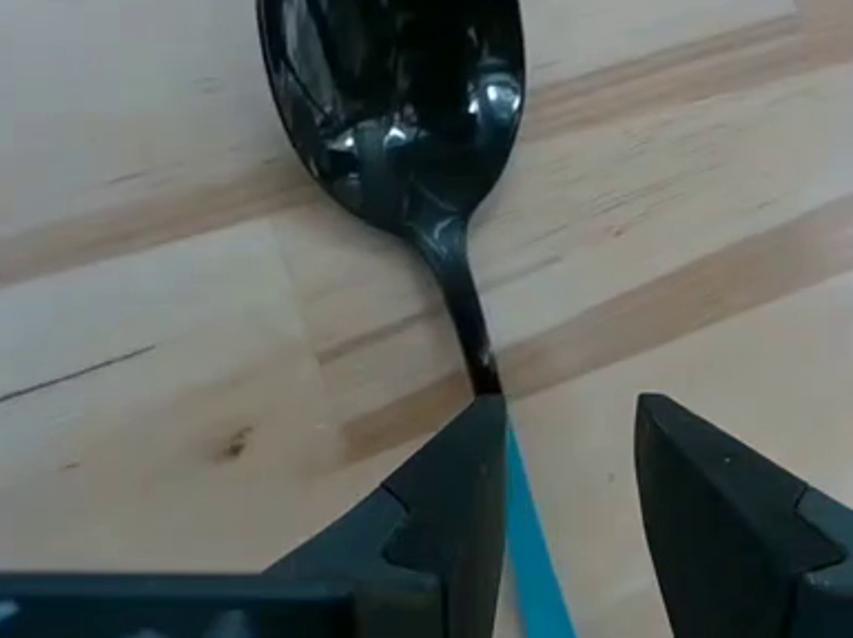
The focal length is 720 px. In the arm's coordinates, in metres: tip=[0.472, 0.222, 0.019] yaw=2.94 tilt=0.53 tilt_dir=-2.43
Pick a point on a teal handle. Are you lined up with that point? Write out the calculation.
Teal handle: pixel (532, 568)
Where the gripper would land: (525, 417)
Error right in the image ≈ 0.002 m
Error up in the image ≈ -0.028 m
Image right, in the arm's axes = (cos(yaw), sin(yaw)) = (cos(2.94), sin(2.94)) = (-0.980, 0.200)
Image up, in the arm's axes = (-sin(yaw), cos(yaw)) = (-0.200, -0.980)
Move = error right × image right + error up × image up = 0.002 × (-0.980, 0.200) + (-0.028) × (-0.200, -0.980) = (0.004, 0.028) m
New position = tip + move = (0.472, 0.222) + (0.004, 0.028) = (0.476, 0.250) m
Distance to move = √(0.004² + 0.028²) = 0.028 m
Lined up (within 0.02 m)? 0.028 ≥ 0.02, so no
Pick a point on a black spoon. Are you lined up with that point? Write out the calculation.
Black spoon: pixel (388, 56)
Where the gripper would land: (525, 417)
Error right in the image ≈ -0.028 m
Error up in the image ≈ 0.059 m
Image right, in the arm's axes = (cos(yaw), sin(yaw)) = (cos(2.94), sin(2.94)) = (-0.980, 0.200)
Image up, in the arm's axes = (-sin(yaw), cos(yaw)) = (-0.200, -0.980)
Move = error right × image right + error up × image up = -0.028 × (-0.980, 0.200) + 0.059 × (-0.200, -0.980) = (0.016, -0.063) m
New position = tip + move = (0.472, 0.222) + (0.016, -0.063) = (0.488, 0.159) m
Distance to move = √(0.016² + (-0.063)²) = 0.065 m
Lined up (within 0.02 m)? 0.065 ≥ 0.02, so no
